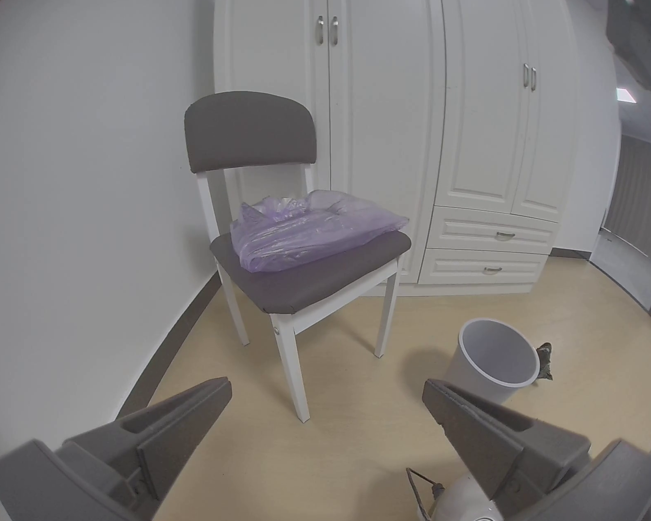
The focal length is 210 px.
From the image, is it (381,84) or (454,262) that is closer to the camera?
(381,84)

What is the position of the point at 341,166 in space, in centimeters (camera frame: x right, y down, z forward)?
(5.7, -33.0, 71.8)

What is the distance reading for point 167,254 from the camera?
2.297 ft

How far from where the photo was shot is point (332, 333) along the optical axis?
790mm

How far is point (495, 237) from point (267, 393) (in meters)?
1.10

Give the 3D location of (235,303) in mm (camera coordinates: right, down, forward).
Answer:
(-296, 138, 654)

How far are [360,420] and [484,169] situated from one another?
97.8cm

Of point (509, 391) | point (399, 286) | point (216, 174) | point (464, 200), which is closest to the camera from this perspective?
point (509, 391)

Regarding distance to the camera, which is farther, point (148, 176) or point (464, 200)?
point (464, 200)

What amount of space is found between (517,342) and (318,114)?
0.92 meters

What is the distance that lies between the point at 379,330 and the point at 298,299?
44.1cm

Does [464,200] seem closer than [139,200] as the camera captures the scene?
No

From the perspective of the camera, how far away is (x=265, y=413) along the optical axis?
19.88 inches

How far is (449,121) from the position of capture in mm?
615

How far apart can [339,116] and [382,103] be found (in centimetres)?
15.3

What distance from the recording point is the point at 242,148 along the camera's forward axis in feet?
1.63

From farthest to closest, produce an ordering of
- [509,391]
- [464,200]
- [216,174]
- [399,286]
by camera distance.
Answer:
[399,286], [216,174], [464,200], [509,391]

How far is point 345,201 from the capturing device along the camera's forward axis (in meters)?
0.49

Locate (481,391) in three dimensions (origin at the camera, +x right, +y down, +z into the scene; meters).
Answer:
(0.358, 0.290, 0.360)

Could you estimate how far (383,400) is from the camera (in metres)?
0.54

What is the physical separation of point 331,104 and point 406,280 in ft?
2.52

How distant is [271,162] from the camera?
57.1 cm

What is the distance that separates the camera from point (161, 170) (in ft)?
2.13
